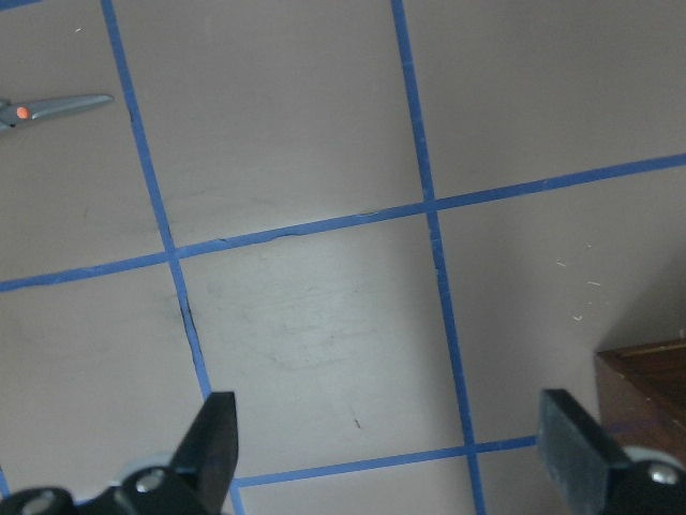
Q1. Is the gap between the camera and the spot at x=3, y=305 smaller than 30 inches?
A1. Yes.

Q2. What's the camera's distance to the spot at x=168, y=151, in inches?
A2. 17.7 inches.

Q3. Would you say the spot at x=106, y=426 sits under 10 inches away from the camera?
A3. No.

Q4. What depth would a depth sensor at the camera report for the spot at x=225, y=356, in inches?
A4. 19.0 inches.

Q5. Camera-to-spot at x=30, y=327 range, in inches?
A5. 18.8 inches.

